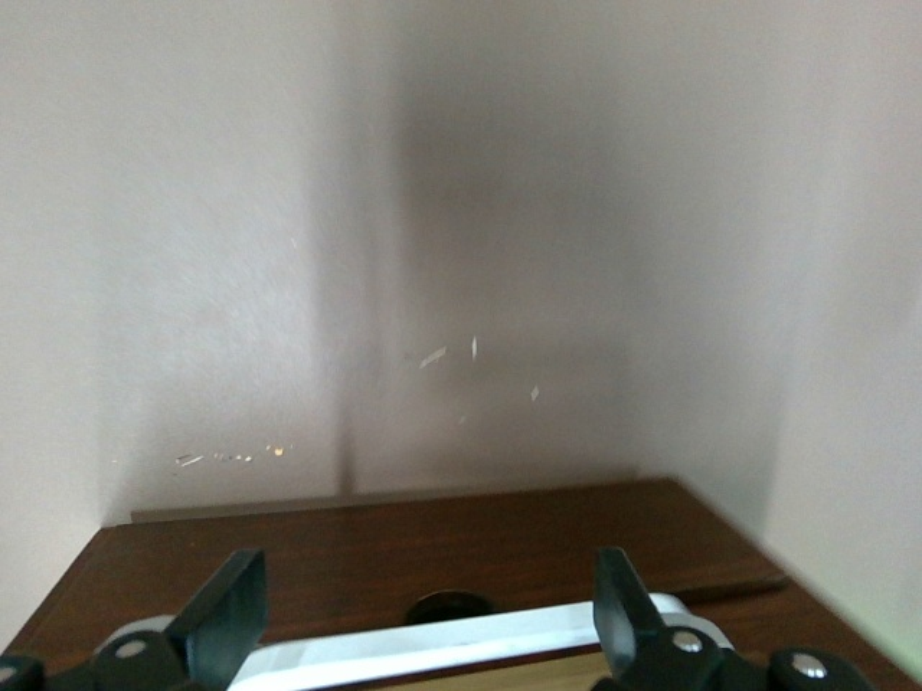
[INFO] fingertip line-up move for the handle at (434, 647) (centimeters; positive means left and down): [0, 4]
